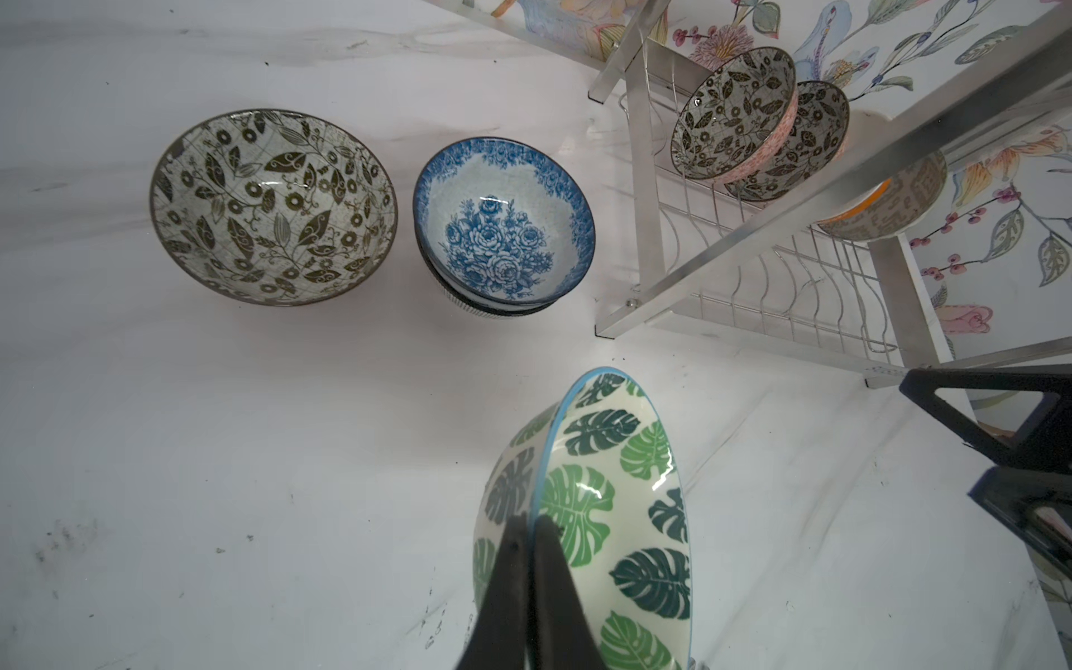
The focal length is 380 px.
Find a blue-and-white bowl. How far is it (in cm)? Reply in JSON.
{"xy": [504, 224], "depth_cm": 28.6}
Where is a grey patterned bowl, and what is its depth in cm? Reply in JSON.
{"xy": [273, 207], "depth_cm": 24.0}
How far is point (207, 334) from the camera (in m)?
0.222
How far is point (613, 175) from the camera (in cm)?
39.6
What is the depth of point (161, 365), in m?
0.210
